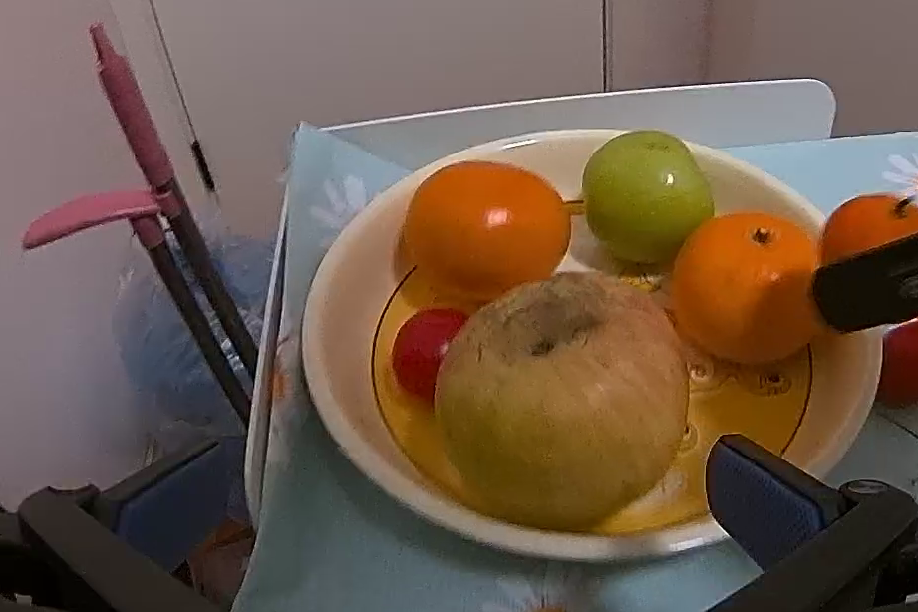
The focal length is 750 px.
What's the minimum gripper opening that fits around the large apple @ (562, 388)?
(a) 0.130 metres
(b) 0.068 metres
b
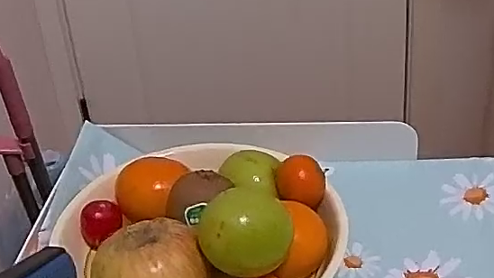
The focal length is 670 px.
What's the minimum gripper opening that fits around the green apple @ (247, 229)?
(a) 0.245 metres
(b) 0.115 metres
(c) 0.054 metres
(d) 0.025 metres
c
